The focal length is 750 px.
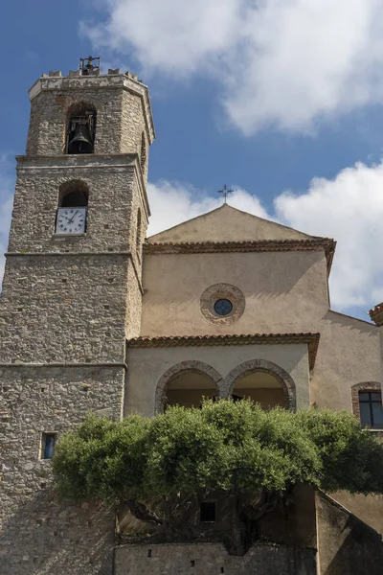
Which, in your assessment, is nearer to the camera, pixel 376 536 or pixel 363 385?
pixel 376 536

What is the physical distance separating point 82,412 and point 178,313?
5.75 meters

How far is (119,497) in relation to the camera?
1889cm

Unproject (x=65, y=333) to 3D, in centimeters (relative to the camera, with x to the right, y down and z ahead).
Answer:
(-373, 137, 2212)

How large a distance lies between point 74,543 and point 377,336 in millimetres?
11568

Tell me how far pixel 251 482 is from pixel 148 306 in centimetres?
935

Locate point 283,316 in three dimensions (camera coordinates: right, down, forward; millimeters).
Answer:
(3125, 988, 25281)

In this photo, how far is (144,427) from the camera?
63.2 ft

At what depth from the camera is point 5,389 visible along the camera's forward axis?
70.3 feet

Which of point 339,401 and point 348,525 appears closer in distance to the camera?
point 348,525

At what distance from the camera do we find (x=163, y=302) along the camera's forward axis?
25.7 meters

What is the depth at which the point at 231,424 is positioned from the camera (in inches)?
726

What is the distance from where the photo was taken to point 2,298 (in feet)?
74.5

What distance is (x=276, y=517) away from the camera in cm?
2005

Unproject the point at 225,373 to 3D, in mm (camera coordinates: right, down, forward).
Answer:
(993, 2502, 21828)

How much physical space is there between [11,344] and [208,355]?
5800 millimetres

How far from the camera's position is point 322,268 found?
1019 inches

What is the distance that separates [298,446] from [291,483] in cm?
94

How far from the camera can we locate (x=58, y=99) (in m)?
25.9

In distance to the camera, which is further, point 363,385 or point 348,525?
point 363,385

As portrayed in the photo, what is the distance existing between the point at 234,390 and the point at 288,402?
10.6 ft
